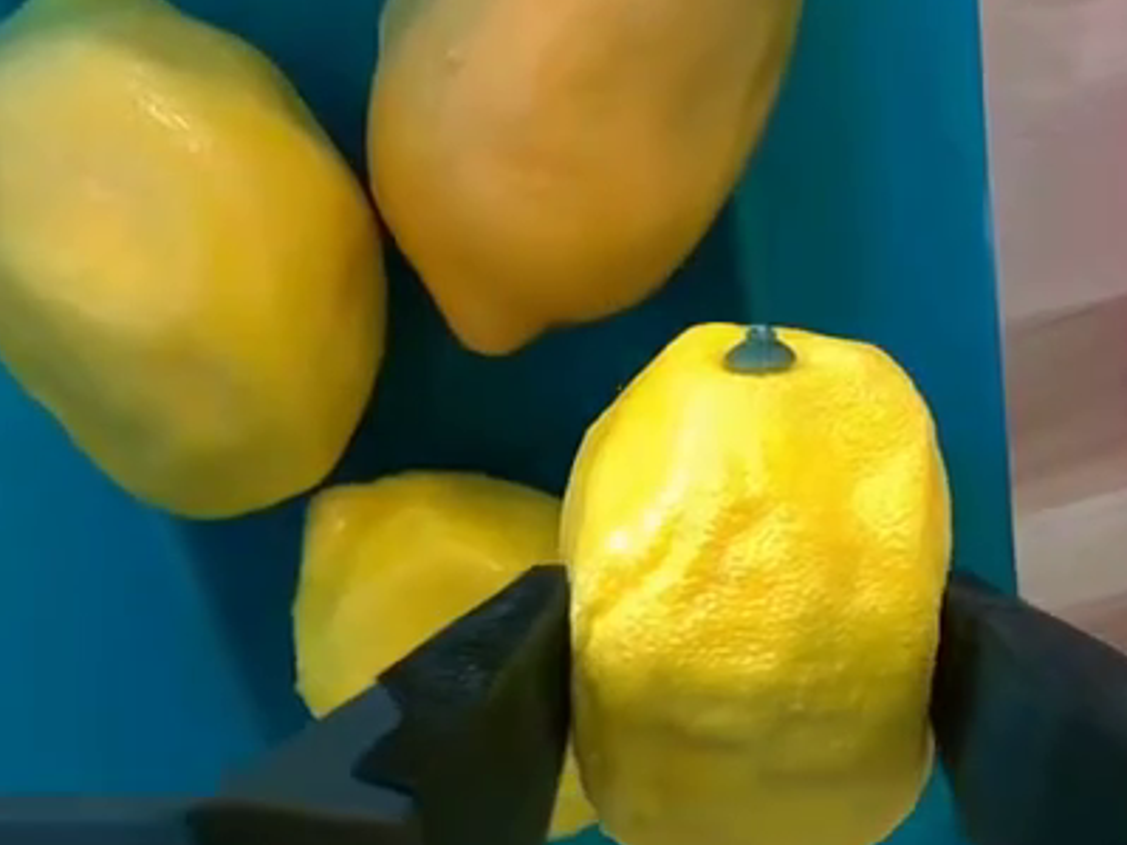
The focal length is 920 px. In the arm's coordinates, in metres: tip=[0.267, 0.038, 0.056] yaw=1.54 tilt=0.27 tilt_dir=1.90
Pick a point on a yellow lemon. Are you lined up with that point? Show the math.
Yellow lemon: at (758, 493)
Spot straight below the gripper: (757, 614)
Error right in the picture ≈ -0.007 m
Error up in the picture ≈ 0.020 m
Picture right, in the arm's axes = (cos(yaw), sin(yaw)) = (cos(1.54), sin(1.54)) = (0.031, 1.000)
Picture up, in the arm's axes = (-sin(yaw), cos(yaw)) = (-1.000, 0.031)
Move = error right * picture right + error up * picture up = -0.007 * (0.031, 1.000) + 0.020 * (-1.000, 0.031) = (-0.020, -0.006) m
New position = tip + move = (0.267, 0.038) + (-0.020, -0.006) = (0.247, 0.032) m
Length of the move = sqrt((-0.020)^2 + (-0.006)^2) = 0.021 m
Lined up (within 0.02 m)? 0.021 >= 0.02, so no
